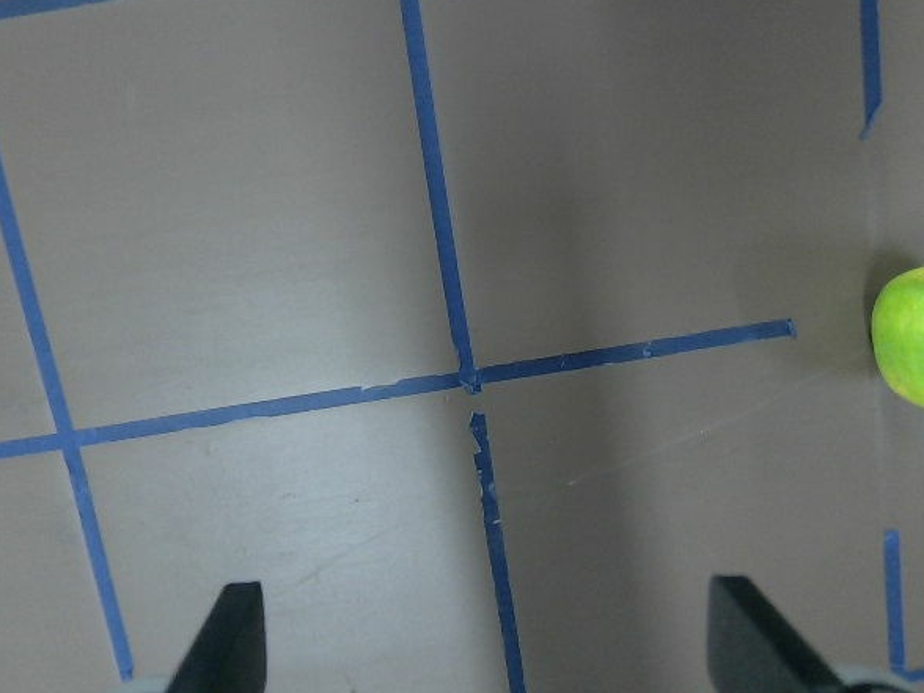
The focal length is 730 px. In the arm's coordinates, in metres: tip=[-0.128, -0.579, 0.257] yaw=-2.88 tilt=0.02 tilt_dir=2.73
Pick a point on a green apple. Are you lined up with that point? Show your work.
Green apple: at (898, 315)
Where the gripper would land: (443, 373)
Offset right in the picture ≈ 0.241 m
Offset up in the picture ≈ 0.033 m
Picture right, in the arm's axes = (cos(yaw), sin(yaw)) = (cos(-2.88), sin(-2.88)) = (-0.966, -0.259)
Picture up, in the arm's axes = (-sin(yaw), cos(yaw)) = (0.259, -0.966)
Move = offset right × picture right + offset up × picture up = 0.241 × (-0.966, -0.259) + 0.033 × (0.259, -0.966) = (-0.224, -0.094) m
New position = tip + move = (-0.128, -0.579) + (-0.224, -0.094) = (-0.352, -0.673) m
Distance to move = √((-0.224)² + (-0.094)²) = 0.243 m
Lined up (within 0.02 m)? 0.243 ≥ 0.02, so no
